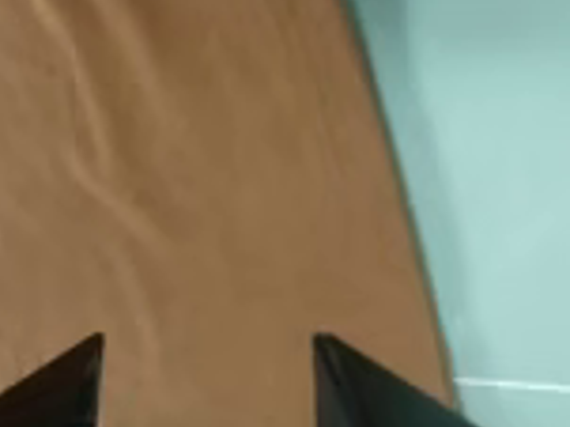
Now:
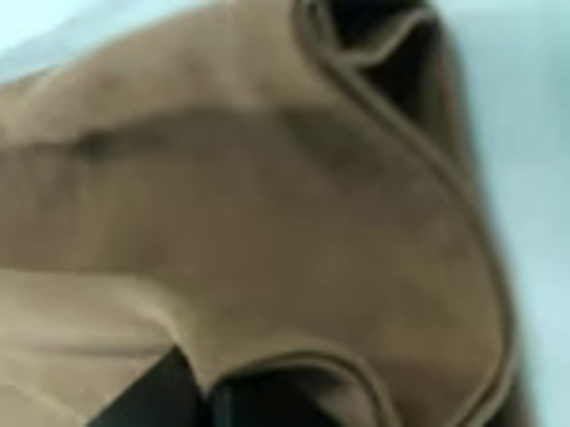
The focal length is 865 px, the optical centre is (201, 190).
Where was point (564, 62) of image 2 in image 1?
out of view
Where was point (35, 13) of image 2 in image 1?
out of view
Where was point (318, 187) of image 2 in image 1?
out of view
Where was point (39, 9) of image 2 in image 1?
out of view
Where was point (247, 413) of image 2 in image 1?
on the gripper
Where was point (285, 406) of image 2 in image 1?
on the gripper
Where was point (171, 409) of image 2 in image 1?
on the gripper
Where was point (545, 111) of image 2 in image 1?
out of view
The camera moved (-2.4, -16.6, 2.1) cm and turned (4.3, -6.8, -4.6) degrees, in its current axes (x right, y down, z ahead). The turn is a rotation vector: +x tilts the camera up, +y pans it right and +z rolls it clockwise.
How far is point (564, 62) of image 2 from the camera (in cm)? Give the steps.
Same point in image 1: out of view, so can't triangulate
Depth by eye ≈ 16.0 cm
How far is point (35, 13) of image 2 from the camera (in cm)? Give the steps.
Same point in image 1: out of view, so can't triangulate
Depth by eye ≈ 28.3 cm
